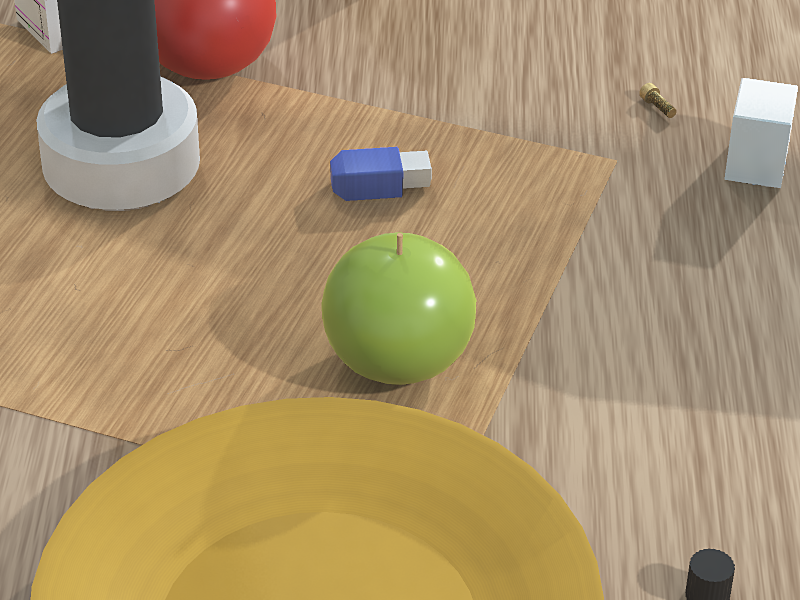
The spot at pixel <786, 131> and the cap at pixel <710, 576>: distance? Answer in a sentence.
The distance is about 28.0 centimetres.
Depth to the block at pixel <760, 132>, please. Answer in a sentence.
The camera is 100.9 centimetres from the block at pixel <760, 132>.
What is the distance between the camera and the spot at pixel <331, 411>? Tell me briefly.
Close to 86.9 centimetres.
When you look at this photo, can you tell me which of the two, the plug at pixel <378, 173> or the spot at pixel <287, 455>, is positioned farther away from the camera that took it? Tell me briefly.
The plug at pixel <378, 173>, I'd say.
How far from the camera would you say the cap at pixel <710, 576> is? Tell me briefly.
Around 80.8 centimetres.
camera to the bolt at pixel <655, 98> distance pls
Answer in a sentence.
That's 107.4 centimetres.
